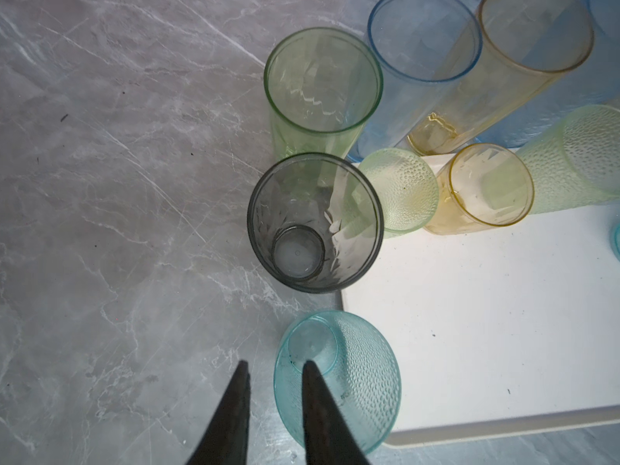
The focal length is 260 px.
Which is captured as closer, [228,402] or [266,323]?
[228,402]

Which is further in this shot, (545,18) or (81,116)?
(81,116)

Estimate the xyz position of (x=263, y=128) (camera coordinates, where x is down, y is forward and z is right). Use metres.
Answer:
(-0.124, 0.323, -0.061)

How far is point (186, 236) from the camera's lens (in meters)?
0.28

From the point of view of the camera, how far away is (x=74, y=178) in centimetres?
27.8

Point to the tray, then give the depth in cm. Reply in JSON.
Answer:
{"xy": [497, 341], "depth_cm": 30.1}

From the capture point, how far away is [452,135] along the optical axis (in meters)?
0.29

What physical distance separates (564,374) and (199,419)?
14.51 inches

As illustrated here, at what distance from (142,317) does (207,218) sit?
12.0cm

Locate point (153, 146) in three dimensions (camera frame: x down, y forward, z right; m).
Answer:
(-0.099, 0.299, -0.194)

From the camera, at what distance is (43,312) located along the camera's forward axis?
24.4 centimetres

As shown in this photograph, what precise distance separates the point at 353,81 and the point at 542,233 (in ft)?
0.93

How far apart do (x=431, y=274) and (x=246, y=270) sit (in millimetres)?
203

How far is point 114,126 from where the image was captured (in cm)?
29.8

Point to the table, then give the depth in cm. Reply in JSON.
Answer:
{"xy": [75, 241], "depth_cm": 26.3}

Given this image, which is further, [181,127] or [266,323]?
[181,127]

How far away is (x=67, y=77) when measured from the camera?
30.3 centimetres

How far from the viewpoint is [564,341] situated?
1.018 feet

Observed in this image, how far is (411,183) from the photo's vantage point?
267 mm
